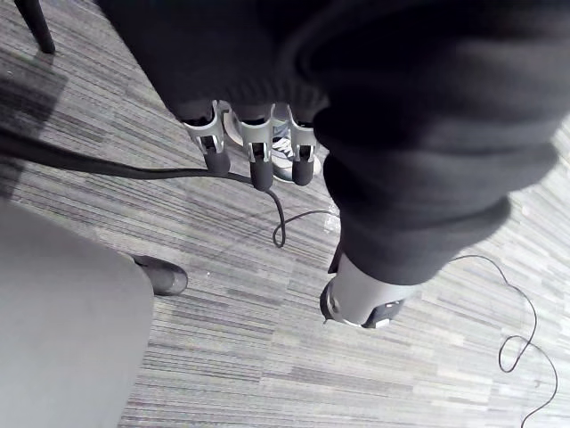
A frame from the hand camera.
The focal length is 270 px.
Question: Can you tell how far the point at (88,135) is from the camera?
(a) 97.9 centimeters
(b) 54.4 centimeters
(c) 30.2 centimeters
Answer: b

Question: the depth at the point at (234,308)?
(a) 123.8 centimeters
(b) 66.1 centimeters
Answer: b

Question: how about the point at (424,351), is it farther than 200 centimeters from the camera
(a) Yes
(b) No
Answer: b

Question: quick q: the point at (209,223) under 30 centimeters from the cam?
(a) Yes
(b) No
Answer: b

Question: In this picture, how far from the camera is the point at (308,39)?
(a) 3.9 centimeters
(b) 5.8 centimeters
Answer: b

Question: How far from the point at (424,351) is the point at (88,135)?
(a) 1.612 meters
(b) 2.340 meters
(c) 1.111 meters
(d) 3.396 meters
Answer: c

